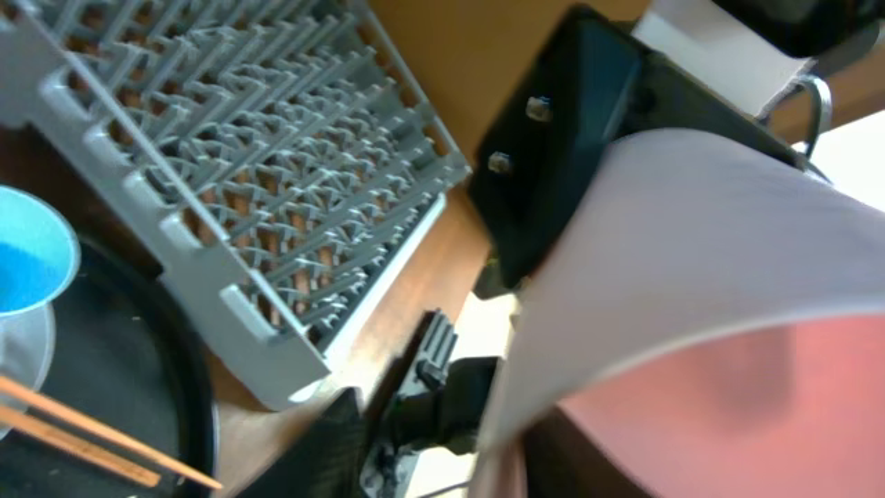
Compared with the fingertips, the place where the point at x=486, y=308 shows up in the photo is higher.
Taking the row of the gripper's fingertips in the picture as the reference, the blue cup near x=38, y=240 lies above it.
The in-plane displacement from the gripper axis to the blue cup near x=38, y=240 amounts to 24.4 centimetres to the left and 4.0 centimetres down.
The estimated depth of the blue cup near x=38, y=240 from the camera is 26.8 centimetres.
